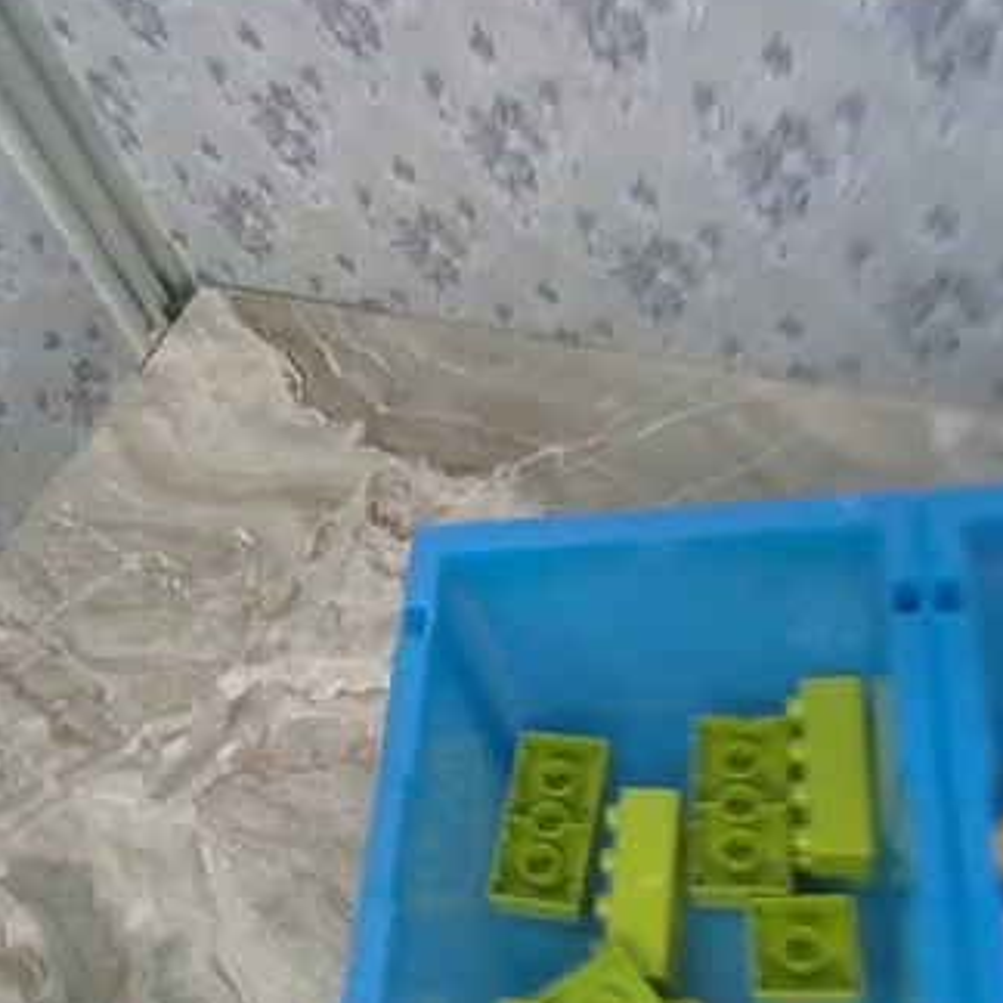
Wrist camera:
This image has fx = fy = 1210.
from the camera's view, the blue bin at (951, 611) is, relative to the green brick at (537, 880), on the right.
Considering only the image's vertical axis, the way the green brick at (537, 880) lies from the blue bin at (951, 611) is down.
